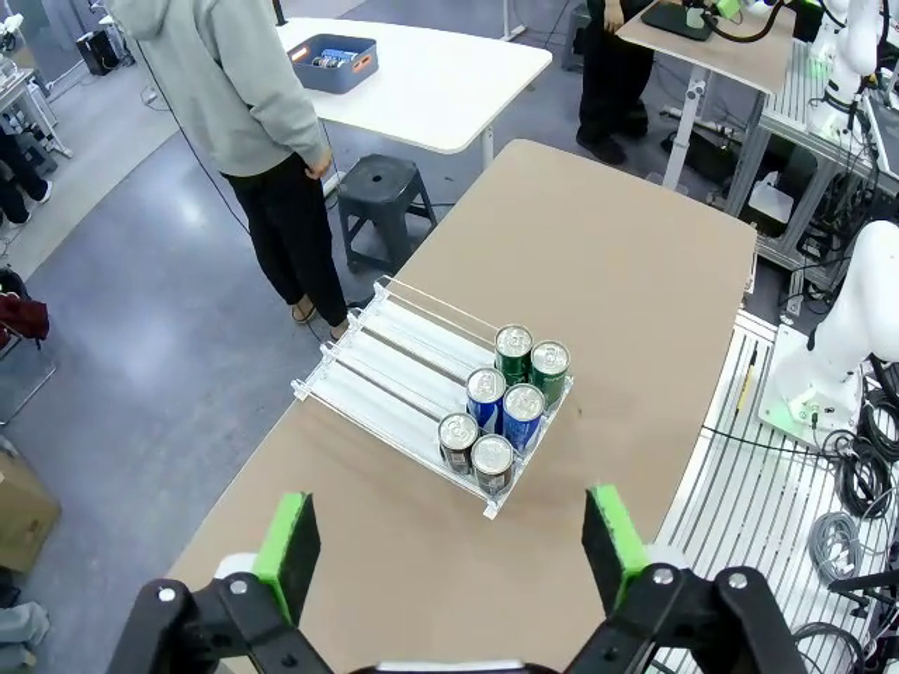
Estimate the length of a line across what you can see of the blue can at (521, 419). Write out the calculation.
Actual size ≈ 4.6 cm
Opposite edges: (504, 414), (539, 424)
Size in the image = √((539 − 504)² + (424 − 414)²) = 36 px
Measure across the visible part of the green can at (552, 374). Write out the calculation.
Actual size ≈ 4.6 cm
Opposite edges: (531, 374), (566, 374)
Size in the image = 566 − 531 = 35 px
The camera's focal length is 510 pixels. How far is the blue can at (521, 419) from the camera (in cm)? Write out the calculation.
Depth = focal length × actual size / size in the image = 510 × 4.6 / 36 = 65.2 cm
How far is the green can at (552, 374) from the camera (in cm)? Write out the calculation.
Depth = focal length × actual size / size in the image = 510 × 4.6 / 35 = 67.0 cm
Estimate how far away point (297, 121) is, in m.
1.050
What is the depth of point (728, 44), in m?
1.420
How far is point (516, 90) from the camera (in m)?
1.251
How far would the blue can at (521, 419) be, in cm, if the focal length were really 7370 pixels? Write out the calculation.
Depth = focal length × actual size / size in the image = 7370 × 4.6 / 36 = 941.7 cm
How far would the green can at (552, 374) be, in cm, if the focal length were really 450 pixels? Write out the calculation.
Depth = focal length × actual size / size in the image = 450 × 4.6 / 35 = 59.1 cm
